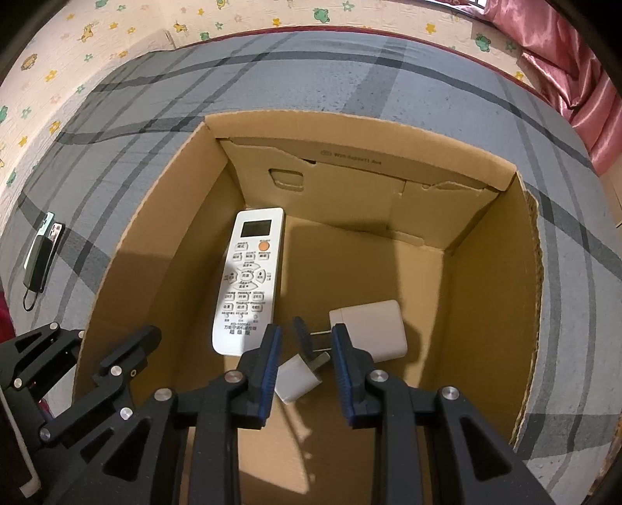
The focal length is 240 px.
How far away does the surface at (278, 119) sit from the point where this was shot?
The surface at (278, 119) sits about 12.9 centimeters away.

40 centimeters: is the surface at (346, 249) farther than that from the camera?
no

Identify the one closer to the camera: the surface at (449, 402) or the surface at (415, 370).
That's the surface at (449, 402).

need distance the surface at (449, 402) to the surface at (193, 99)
Straight line: 58.3 centimeters.

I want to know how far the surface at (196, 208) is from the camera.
Approximately 15.5 centimeters.

